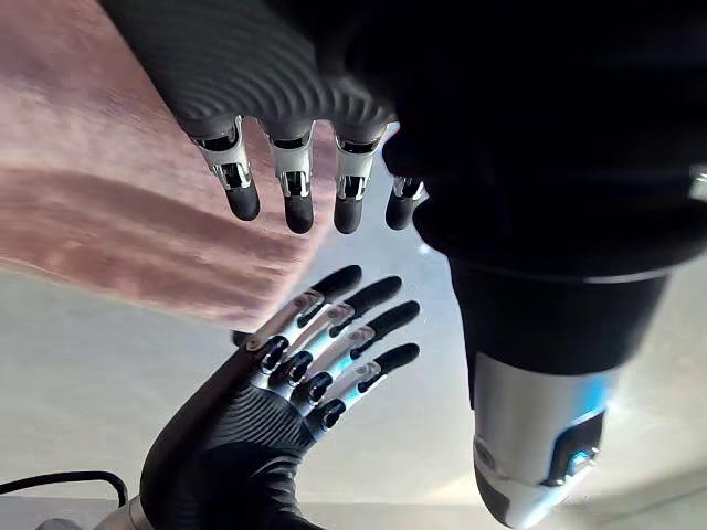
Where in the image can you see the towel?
(90,198)

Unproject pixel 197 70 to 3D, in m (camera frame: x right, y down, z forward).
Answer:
(-0.033, -0.042, 0.067)

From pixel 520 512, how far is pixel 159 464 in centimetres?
13.5

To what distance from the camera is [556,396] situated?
0.209 ft

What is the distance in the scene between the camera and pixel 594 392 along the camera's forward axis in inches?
2.46

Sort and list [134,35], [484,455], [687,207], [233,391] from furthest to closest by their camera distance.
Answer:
[233,391] → [484,455] → [134,35] → [687,207]

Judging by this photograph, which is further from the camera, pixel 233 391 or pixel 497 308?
pixel 233 391

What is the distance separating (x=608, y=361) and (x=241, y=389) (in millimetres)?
138

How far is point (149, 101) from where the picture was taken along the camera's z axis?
159 millimetres

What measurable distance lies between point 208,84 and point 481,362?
83mm

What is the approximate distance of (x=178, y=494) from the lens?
134 mm

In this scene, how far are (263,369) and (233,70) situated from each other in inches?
4.93

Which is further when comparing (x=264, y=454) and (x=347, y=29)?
(x=264, y=454)

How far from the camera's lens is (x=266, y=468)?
149 mm

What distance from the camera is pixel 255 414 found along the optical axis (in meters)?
0.152

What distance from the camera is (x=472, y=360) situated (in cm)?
7.4

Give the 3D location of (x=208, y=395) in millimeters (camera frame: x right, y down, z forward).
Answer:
(-67, 52, 147)

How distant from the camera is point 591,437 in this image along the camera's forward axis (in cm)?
6.9
